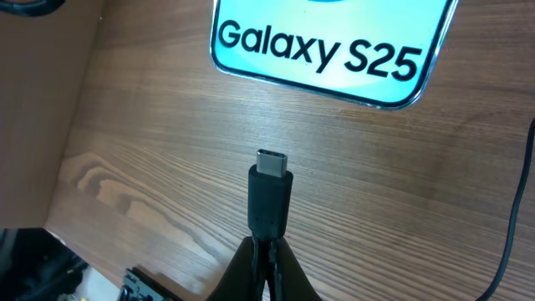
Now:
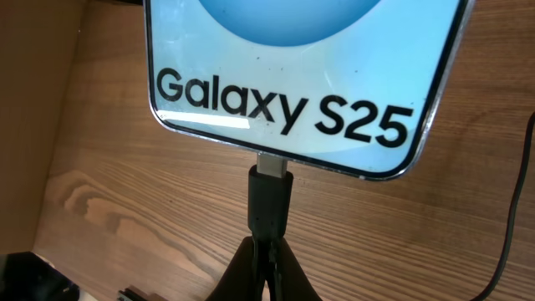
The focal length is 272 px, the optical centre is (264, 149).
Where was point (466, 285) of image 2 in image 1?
[464, 277]
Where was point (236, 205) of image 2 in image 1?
[243, 191]
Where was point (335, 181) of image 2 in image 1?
[342, 173]
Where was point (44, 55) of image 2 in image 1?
[67, 40]
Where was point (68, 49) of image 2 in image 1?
[89, 36]
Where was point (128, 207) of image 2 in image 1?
[139, 190]
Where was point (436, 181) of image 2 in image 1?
[440, 177]
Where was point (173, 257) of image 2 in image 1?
[180, 239]
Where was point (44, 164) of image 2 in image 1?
[60, 145]
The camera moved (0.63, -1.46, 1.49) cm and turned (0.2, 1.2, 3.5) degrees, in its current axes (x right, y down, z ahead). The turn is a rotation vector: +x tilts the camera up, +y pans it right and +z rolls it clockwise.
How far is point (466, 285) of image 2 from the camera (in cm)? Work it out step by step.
Match in image 1: (464, 277)
Lens distortion: small
Without the rotation = (464, 277) rotated by (-0.2, -1.2, -3.5) degrees = (463, 264)
Shift in y = 264 - 285 = -21 px
Pixels from centre = 264 - 149 = 115 px
Depth = (focal length * move down - pixels from centre * move ahead) / shift = (272 * (-1.46) - 115 * 1.49) / (-21) = (-397.12 - 171.35) / (-21) = -568.47 / (-21) = 27.1 cm
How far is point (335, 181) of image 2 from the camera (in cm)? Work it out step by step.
Match in image 1: (342, 173)
Lens distortion: small
Without the rotation = (342, 173) rotated by (-0.2, -1.2, -3.5) degrees = (337, 169)
Shift in y = 169 - 181 = -12 px
Pixels from centre = 169 - 149 = 20 px
Depth = (focal length * move down - pixels from centre * move ahead) / shift = (272 * (-1.46) - 20 * 1.49) / (-12) = (-397.12 - 29.8) / (-12) = -426.92 / (-12) = 35.6 cm
